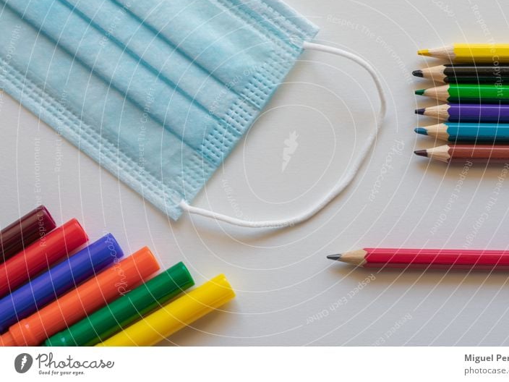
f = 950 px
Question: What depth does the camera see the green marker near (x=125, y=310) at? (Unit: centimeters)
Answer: Close to 37.1 centimeters.

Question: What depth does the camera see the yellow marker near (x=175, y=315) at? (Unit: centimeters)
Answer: Close to 37.1 centimeters.

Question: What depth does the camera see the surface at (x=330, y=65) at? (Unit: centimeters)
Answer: Close to 38.9 centimeters.

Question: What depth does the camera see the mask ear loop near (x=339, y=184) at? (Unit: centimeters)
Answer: Close to 38.4 centimeters.

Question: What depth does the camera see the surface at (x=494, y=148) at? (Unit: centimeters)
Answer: Close to 37.9 centimeters.

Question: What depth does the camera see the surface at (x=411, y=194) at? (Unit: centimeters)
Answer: Close to 38.5 centimeters.

